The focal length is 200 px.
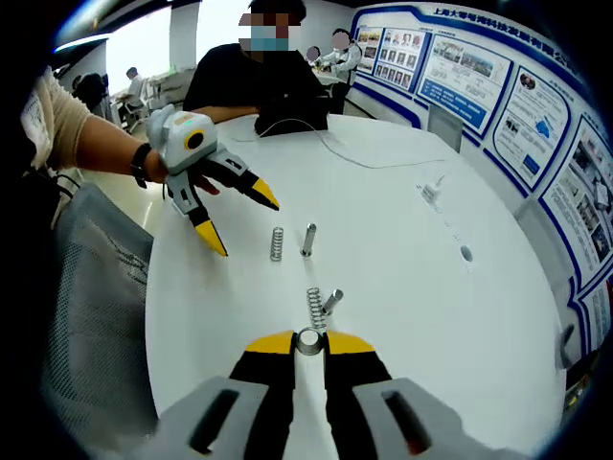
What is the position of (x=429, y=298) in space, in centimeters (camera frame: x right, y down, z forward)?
(19.3, 10.1, 27.4)

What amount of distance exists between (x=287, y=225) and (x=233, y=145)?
31.3 cm

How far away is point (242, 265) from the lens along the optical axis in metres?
0.269

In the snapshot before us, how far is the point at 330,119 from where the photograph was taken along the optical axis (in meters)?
0.668

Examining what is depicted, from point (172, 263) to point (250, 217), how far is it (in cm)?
14.9

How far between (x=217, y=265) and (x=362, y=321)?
0.213m

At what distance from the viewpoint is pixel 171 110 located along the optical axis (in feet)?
0.550

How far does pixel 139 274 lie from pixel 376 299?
0.403 metres

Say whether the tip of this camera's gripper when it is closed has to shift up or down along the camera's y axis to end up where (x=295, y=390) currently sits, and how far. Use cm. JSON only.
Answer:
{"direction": "down", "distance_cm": 11.4}

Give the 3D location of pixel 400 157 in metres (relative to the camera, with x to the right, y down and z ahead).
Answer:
(0.285, -0.246, 0.556)

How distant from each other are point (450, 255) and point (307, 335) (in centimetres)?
36.3

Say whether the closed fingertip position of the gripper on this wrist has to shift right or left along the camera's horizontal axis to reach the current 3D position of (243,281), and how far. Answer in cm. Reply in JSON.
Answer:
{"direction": "left", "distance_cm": 9.3}

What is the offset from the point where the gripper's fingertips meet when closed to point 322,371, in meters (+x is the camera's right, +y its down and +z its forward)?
(0.010, 0.097, 0.073)

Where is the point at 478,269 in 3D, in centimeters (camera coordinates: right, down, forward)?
(37.1, 7.4, 32.6)

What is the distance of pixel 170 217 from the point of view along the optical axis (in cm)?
30.1

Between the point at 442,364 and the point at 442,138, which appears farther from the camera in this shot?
the point at 442,138

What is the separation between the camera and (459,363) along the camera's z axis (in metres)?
0.204

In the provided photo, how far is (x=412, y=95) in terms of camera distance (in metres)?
2.051

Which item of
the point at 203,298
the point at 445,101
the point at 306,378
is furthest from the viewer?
the point at 445,101

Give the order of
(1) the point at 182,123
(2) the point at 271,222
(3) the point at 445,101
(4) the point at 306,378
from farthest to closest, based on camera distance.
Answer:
1. (3) the point at 445,101
2. (2) the point at 271,222
3. (4) the point at 306,378
4. (1) the point at 182,123

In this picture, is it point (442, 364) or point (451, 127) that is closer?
point (442, 364)

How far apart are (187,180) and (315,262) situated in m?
0.209

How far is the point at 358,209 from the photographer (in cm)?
37.2

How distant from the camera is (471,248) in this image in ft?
1.184

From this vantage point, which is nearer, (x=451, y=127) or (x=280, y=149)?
(x=280, y=149)

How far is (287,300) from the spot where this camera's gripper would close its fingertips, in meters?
0.130

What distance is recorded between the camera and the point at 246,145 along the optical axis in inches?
18.64
